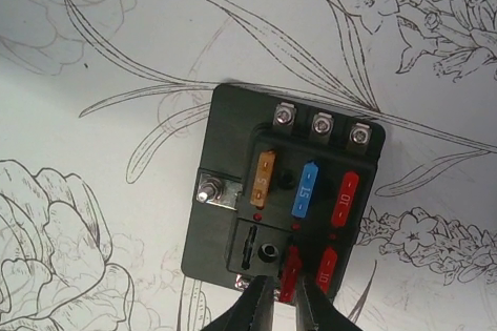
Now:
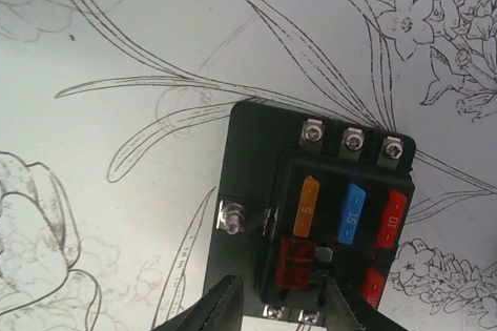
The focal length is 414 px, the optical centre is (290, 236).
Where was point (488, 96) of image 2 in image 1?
[466, 54]
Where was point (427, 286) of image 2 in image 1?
[435, 255]
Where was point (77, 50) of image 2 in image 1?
[91, 76]
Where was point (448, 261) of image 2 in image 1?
[453, 227]
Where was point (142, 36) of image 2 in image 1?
[139, 54]
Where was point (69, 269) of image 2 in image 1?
[106, 263]
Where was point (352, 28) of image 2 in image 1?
[318, 13]
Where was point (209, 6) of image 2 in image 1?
[189, 19]
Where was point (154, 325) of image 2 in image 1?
[181, 311]
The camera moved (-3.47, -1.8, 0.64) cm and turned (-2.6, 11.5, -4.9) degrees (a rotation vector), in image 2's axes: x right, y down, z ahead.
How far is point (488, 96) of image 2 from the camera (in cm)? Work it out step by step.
In image 1: (466, 54)
Lens distortion: small
Corrected for the turn = (466, 54) rotated by (2.6, -11.5, 4.9) degrees = (392, 56)
Disparity in x = 392 - 488 = -96 px
Pixels from centre = 392 - 290 = 102 px
Depth = (focal length · move right - pixels from centre · move ahead) / disparity = (414 · (-3.47) - 102 · 0.64) / (-96) = (-1436.58 - 65.28) / (-96) = -1501.86 / (-96) = 15.6 cm
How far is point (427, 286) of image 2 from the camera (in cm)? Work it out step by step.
In image 1: (435, 255)
Lens distortion: small
Corrected for the turn = (435, 255) rotated by (2.6, -11.5, 4.9) degrees = (345, 244)
Disparity in x = 345 - 427 = -82 px
Pixels from centre = 345 - 290 = 55 px
Depth = (focal length · move right - pixels from centre · move ahead) / disparity = (414 · (-3.47) - 55 · 0.64) / (-82) = (-1436.58 - 35.2) / (-82) = -1471.78 / (-82) = 17.9 cm
